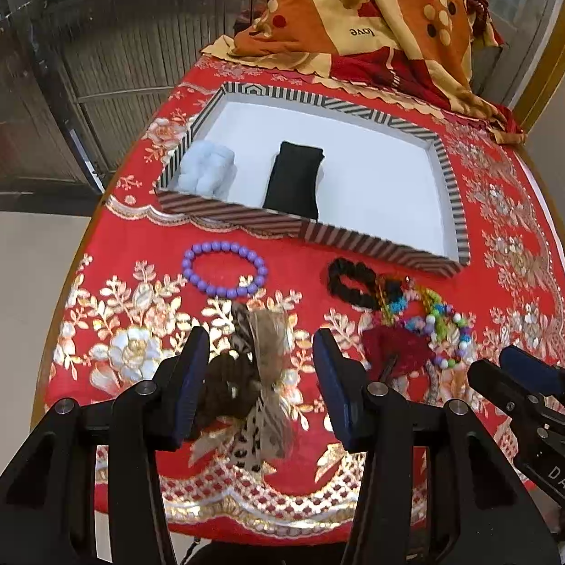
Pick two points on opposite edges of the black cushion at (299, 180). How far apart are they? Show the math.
Actual size: about 4.7 cm
Edge pixels: (270, 173), (316, 184)
Size in the image = sqrt((316 - 270)^2 + (184 - 173)^2) = 47 px
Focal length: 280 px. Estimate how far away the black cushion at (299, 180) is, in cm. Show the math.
Distance from the camera = focal length * actual size / size in the image = 280 * 4.7 / 47 = 28.0 cm
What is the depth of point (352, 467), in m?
0.186
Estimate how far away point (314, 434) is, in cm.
20.0
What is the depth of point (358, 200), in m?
0.301
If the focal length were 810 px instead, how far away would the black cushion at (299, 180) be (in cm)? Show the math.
Distance from the camera = focal length * actual size / size in the image = 810 * 4.7 / 47 = 81.0 cm
